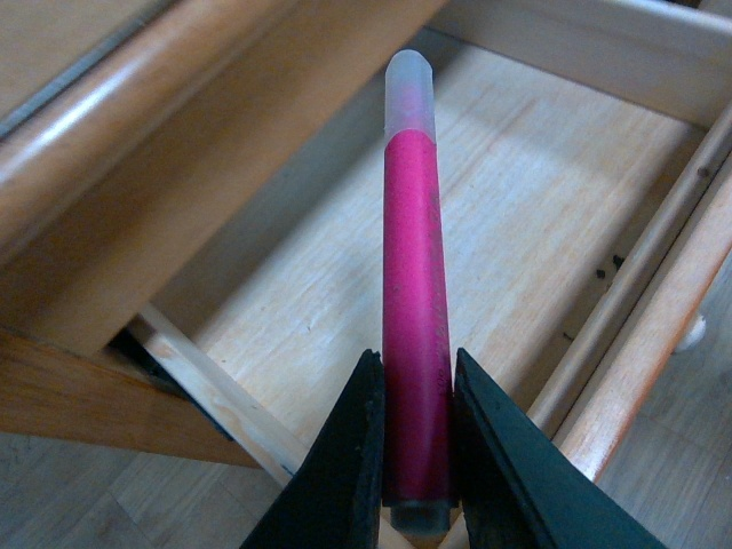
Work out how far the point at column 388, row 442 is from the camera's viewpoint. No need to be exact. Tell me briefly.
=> That's 9 cm.
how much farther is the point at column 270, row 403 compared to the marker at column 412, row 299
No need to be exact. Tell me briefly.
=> About 18 cm further away.
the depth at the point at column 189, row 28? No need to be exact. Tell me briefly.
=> The point at column 189, row 28 sits about 14 cm away.
